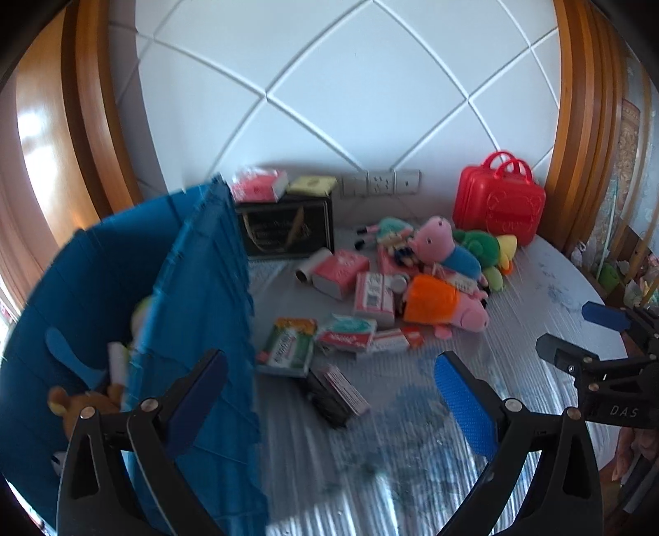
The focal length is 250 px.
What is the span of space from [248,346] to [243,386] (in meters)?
0.086

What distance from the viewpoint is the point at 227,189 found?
41.1 cm

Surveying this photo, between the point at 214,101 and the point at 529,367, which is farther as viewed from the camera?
the point at 214,101

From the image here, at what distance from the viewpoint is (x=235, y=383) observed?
26.5cm

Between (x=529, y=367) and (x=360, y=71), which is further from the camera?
(x=360, y=71)

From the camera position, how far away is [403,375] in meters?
0.435

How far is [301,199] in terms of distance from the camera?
583mm

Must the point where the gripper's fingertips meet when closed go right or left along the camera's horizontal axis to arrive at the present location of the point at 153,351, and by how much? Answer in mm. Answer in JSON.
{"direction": "left", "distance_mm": 128}

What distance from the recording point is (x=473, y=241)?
1.849ft

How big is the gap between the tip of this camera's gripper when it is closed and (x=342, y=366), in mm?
355

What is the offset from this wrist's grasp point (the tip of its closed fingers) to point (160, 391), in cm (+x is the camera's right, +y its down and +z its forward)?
(-11.6, 4.3, 0.4)

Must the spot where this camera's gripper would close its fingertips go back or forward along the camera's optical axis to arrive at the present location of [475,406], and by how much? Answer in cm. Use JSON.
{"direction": "back", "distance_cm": 6.0}

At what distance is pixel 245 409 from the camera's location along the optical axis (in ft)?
0.883

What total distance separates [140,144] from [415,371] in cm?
94.1

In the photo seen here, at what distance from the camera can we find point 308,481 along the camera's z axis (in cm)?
30.3

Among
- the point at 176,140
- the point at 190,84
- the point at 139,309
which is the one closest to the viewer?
the point at 139,309

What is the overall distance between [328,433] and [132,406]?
0.333 metres

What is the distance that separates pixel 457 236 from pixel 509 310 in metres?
0.255

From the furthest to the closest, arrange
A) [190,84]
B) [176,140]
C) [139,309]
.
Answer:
[176,140] → [190,84] → [139,309]

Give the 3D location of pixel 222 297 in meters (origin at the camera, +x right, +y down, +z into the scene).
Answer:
(-0.131, 0.022, 0.292)

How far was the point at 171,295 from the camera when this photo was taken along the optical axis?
19.4cm

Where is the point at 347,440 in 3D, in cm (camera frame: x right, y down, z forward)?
(3.0, 26.3, 35.4)

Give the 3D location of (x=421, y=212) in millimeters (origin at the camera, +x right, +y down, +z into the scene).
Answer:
(324, -234, 817)

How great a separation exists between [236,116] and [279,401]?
694mm

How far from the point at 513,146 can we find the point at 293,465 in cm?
112.6

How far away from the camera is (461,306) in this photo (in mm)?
458

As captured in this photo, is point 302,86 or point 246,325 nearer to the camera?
point 246,325
